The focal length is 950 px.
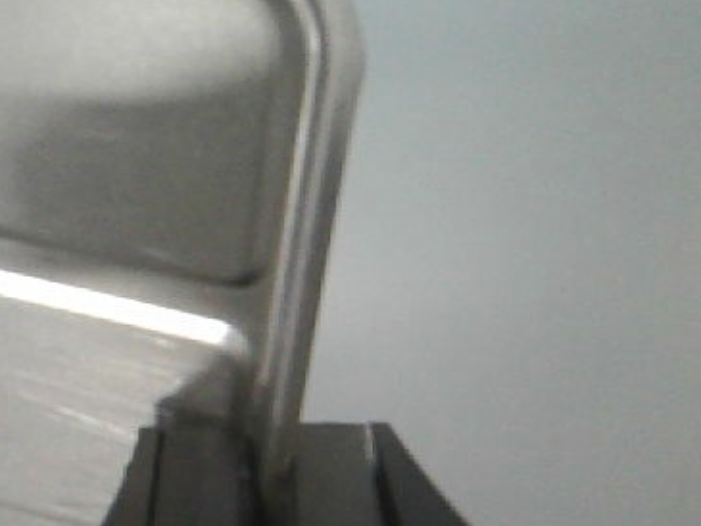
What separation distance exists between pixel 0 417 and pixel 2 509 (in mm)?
15

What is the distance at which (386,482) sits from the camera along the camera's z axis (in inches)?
4.06

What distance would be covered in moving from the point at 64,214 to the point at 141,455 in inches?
1.47

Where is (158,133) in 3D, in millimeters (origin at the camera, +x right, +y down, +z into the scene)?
(-24, -16, 116)

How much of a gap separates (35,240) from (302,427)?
4.7 centimetres

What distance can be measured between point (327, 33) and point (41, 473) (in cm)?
7.8

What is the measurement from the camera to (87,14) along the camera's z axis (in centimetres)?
11.3

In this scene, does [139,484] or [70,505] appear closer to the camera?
[139,484]

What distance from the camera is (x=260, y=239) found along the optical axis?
0.394ft

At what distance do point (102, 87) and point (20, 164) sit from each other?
0.76 inches

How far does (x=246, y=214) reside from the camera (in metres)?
0.119

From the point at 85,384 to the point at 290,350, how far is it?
0.110ft

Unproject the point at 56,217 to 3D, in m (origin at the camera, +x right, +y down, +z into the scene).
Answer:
(-0.040, -0.006, 0.127)

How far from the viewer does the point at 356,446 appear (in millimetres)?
110

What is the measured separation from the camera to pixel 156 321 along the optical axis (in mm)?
128

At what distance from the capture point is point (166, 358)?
12.9 centimetres

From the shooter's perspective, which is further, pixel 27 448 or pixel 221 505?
pixel 27 448

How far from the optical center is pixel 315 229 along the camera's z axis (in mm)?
114

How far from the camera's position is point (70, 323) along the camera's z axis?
131 mm

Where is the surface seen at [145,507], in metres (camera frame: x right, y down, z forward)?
(-0.021, 0.026, 0.098)

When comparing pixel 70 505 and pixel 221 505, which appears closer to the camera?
pixel 221 505
